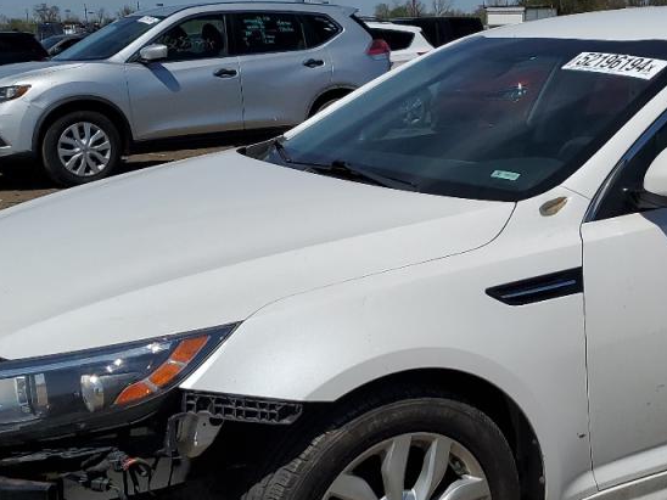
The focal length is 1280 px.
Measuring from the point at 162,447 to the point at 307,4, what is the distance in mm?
11193

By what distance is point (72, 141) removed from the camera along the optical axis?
12747 millimetres

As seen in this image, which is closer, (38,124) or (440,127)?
(440,127)

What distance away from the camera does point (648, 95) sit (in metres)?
3.82

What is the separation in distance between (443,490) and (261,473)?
20.1 inches

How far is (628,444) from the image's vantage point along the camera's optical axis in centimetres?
362

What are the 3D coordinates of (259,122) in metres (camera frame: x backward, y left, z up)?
(-13.33, 0.73, 1.29)

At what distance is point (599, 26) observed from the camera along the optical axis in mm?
4486

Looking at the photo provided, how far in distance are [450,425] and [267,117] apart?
1032cm

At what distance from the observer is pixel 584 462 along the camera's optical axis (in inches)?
140

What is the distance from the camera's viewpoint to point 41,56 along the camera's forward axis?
27678mm

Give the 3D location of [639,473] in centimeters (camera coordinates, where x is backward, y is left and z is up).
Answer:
(-365, -89, -65)

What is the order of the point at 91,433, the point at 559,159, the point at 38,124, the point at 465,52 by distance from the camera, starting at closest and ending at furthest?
the point at 91,433, the point at 559,159, the point at 465,52, the point at 38,124

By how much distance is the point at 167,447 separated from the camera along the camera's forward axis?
3.09 m

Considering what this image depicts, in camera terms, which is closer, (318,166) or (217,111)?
(318,166)

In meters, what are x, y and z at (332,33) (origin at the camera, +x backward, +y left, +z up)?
(-13.82, -0.01, 2.29)

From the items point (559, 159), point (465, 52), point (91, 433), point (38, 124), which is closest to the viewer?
point (91, 433)

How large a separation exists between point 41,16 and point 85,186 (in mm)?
70890

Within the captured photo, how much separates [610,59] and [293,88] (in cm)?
950

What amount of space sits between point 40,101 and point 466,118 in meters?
8.92

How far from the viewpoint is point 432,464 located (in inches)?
129

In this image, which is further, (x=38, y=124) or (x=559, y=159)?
(x=38, y=124)

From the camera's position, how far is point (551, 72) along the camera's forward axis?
420cm
